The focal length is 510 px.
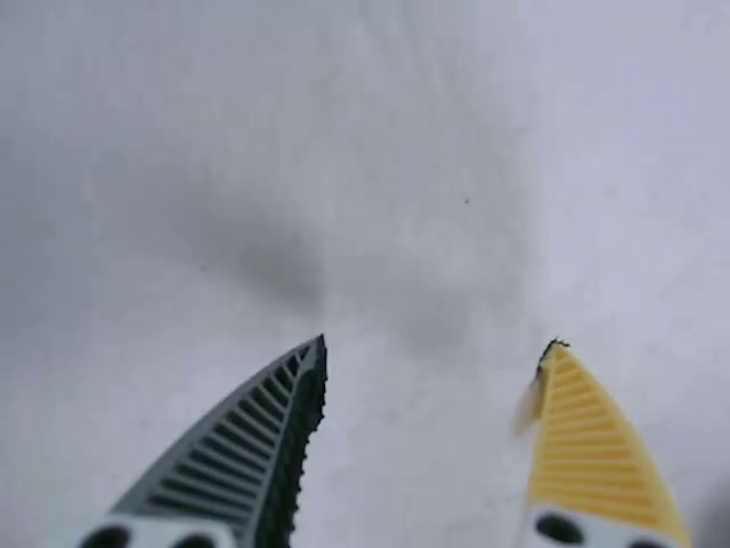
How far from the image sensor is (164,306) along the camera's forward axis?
123 mm

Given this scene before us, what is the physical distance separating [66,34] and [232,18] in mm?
34

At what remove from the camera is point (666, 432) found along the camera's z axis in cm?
14.7

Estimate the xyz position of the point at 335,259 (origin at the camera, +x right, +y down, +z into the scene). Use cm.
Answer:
(-0.7, -0.4, 12.4)

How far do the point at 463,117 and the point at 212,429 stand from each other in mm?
85

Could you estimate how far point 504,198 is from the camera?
0.407 ft

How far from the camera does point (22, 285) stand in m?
0.119

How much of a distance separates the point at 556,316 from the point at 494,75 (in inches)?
2.45

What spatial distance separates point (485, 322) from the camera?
13.3 centimetres

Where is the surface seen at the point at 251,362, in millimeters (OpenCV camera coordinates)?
(-29, 22, 129)

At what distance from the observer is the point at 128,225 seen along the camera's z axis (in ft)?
0.386

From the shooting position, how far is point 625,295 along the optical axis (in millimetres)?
134

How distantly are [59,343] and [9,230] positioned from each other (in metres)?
0.028

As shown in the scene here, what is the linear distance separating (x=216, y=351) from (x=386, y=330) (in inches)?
1.68

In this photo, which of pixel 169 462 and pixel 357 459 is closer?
pixel 169 462

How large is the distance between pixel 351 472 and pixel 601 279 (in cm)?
8.4

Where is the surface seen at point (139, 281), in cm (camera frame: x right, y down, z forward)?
(-5.3, 0.1, 12.1)

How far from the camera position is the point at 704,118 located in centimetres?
12.3

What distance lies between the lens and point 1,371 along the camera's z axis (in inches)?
4.88
